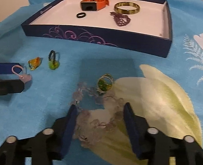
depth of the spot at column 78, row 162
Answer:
That's 10.0 centimeters.
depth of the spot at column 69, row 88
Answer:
That's 15.0 centimeters.
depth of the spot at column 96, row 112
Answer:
That's 13.0 centimeters.
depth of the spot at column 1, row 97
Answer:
That's 15.0 centimeters.
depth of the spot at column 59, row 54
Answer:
That's 19.0 centimeters.
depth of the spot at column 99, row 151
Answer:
That's 10.5 centimeters.
